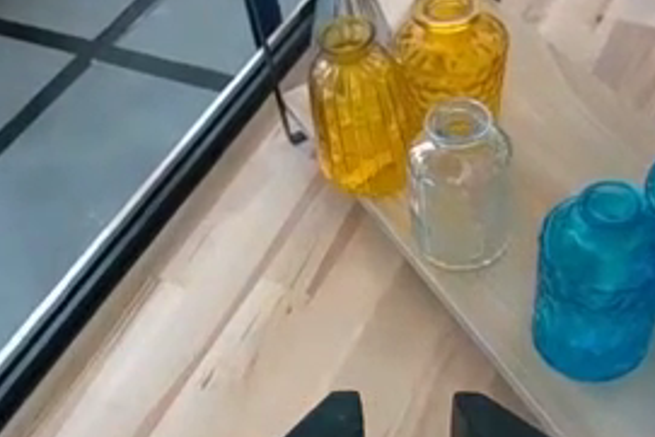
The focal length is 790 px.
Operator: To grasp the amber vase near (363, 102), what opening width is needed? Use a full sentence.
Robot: The span of the amber vase near (363, 102) from edge to edge is 6.2 cm.
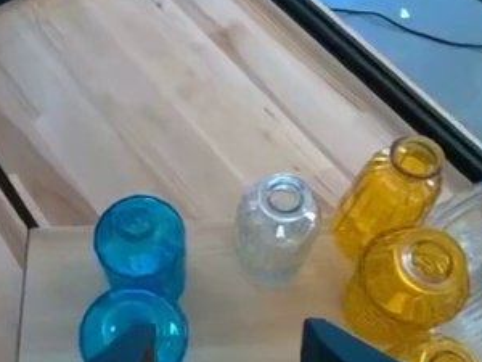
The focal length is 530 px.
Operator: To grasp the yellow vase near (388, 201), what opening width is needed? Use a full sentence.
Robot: The span of the yellow vase near (388, 201) from edge to edge is 5.1 cm.
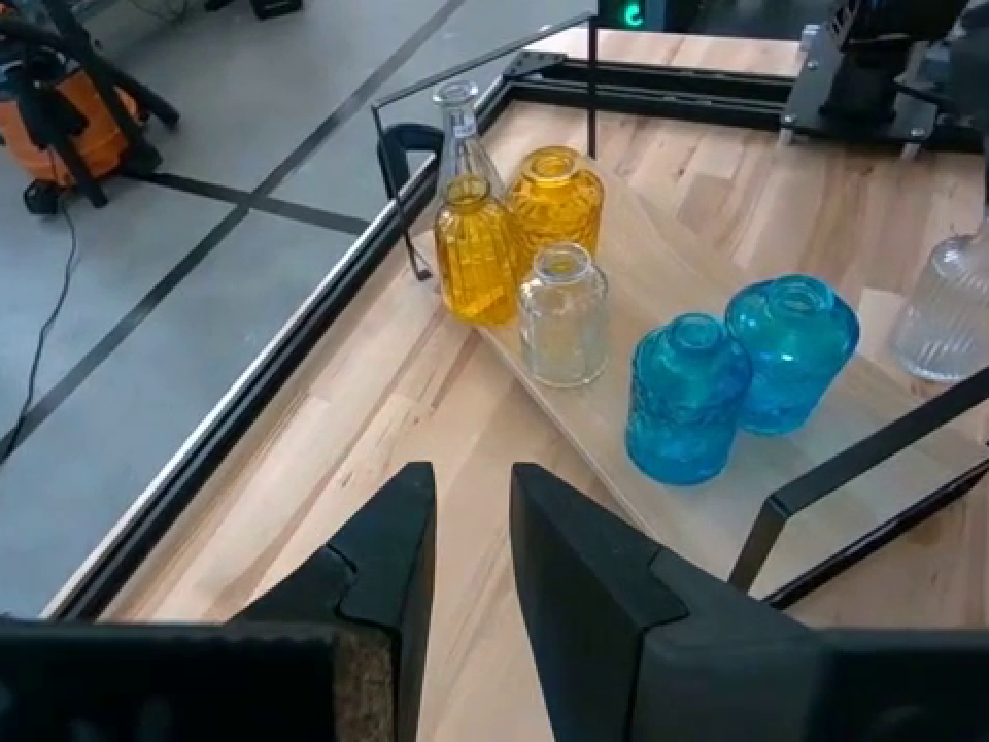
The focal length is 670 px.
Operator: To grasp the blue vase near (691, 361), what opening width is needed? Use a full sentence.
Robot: The span of the blue vase near (691, 361) from edge to edge is 5.7 cm.
